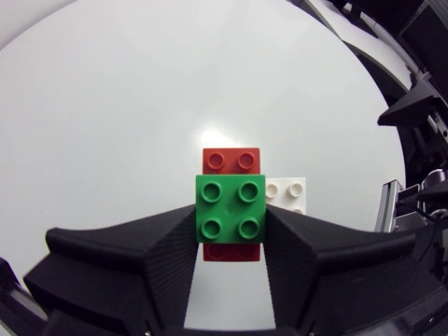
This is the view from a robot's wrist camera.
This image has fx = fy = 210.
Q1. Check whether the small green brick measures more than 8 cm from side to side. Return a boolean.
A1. false

